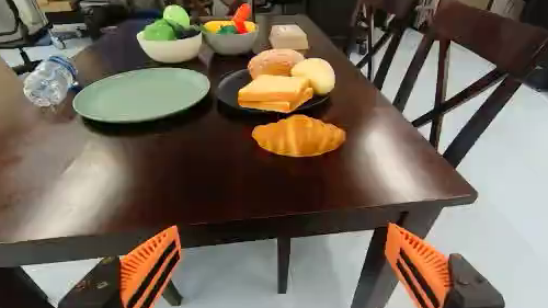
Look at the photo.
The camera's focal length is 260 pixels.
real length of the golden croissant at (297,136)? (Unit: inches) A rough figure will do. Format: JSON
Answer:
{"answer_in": 6}
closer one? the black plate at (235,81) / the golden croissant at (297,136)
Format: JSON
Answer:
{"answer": "golden croissant"}
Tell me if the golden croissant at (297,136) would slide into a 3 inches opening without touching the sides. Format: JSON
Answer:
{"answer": true}
